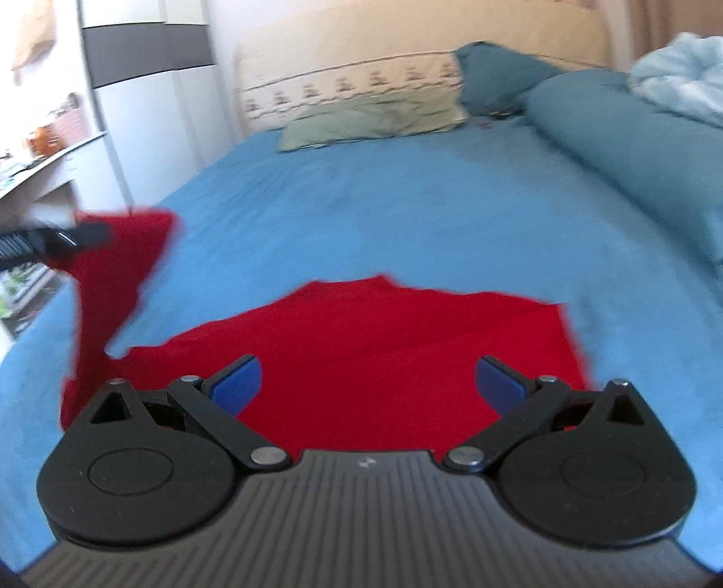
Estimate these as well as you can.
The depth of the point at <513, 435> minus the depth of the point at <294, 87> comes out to -117.5 centimeters.
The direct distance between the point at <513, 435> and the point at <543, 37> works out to 163.6 centimeters.
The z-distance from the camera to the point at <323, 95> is 123.9 centimeters.
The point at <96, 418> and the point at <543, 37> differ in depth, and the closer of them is the point at <96, 418>.
